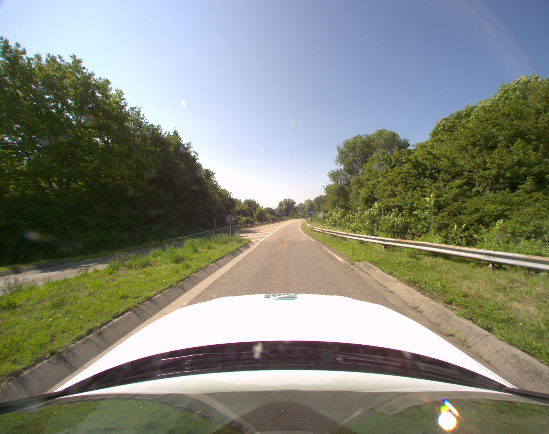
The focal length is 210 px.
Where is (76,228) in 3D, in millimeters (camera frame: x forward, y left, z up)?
(14348, 14103, -853)

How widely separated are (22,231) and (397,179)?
77.2 ft

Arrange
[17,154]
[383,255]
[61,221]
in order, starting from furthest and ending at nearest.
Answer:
[61,221]
[17,154]
[383,255]

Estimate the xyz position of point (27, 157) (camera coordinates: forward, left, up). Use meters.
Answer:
(13.01, 15.86, 3.63)

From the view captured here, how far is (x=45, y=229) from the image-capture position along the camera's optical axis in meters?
12.3

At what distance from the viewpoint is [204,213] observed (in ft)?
92.6

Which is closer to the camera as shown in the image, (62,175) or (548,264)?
(548,264)

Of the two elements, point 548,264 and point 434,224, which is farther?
point 434,224

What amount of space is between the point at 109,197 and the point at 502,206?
27.3 m

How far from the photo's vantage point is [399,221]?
45.8 feet

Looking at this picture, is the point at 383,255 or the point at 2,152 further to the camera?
the point at 2,152

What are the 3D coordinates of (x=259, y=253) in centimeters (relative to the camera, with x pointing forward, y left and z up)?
(882, 81, -162)

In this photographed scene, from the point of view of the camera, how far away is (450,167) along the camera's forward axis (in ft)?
41.0

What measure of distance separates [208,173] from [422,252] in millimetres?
26585

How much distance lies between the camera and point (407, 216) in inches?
581

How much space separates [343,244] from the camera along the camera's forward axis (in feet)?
35.7

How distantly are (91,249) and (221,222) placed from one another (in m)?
22.0

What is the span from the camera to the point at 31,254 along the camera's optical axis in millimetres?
11516

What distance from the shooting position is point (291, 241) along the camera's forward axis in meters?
13.3

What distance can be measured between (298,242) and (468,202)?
9.08m

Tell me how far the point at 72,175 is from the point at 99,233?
4049 mm

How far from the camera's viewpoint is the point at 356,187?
26.6 meters

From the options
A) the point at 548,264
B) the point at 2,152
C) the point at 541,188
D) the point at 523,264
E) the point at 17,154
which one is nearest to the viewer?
the point at 548,264
